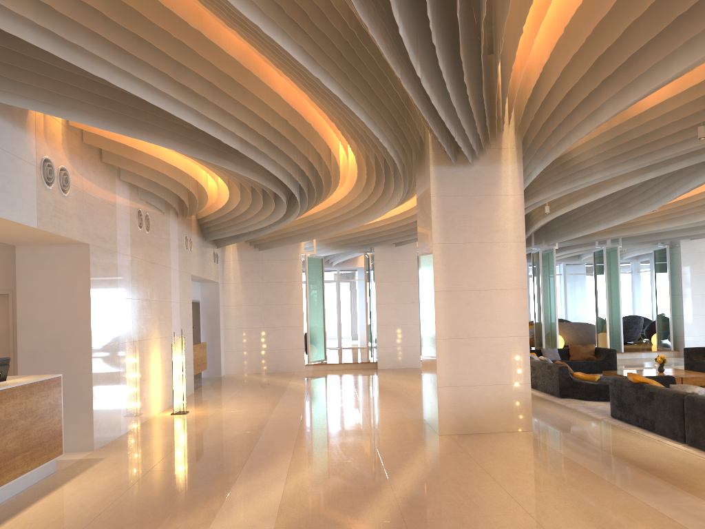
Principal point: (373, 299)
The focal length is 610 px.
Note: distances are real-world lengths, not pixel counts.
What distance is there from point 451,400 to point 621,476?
8.46ft

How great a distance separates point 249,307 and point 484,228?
10.8 metres

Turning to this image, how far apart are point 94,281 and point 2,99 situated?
120 inches

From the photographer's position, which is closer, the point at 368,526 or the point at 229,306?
the point at 368,526

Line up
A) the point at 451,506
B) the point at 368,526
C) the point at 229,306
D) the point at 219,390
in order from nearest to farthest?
the point at 368,526, the point at 451,506, the point at 219,390, the point at 229,306

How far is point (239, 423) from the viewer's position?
9.33m

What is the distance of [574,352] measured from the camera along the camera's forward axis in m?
14.9

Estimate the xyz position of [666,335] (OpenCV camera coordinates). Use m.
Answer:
(9.04, 1.11, 18.82)

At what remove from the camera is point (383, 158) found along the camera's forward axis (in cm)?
886

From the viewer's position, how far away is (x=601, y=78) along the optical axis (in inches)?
219

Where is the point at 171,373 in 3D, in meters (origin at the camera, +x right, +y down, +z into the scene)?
(-3.81, 1.39, 11.48)

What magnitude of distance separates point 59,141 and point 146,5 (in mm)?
3100

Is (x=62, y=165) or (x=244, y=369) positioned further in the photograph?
(x=244, y=369)

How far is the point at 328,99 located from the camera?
5828 mm

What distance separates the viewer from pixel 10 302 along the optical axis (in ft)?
25.5

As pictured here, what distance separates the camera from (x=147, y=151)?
843 centimetres

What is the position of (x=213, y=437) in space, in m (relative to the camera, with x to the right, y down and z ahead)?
(-2.17, 1.87, 8.27)

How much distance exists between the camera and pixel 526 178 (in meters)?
9.47

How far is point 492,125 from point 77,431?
6.61 m

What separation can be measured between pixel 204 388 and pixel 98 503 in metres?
8.87

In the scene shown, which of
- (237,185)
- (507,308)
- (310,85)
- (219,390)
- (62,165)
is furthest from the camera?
(219,390)

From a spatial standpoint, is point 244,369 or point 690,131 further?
point 244,369

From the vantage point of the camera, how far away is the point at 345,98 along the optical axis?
5477mm
